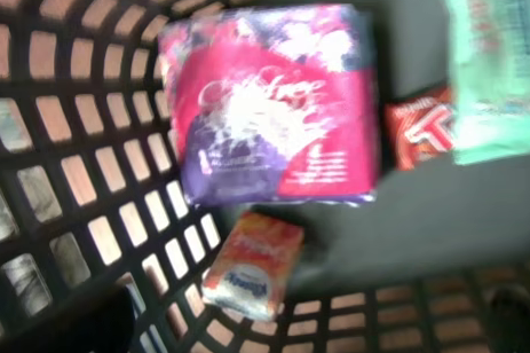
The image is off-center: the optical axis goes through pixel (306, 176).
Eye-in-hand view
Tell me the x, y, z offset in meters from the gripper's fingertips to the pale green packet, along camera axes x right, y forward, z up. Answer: (0.127, 0.119, 0.079)
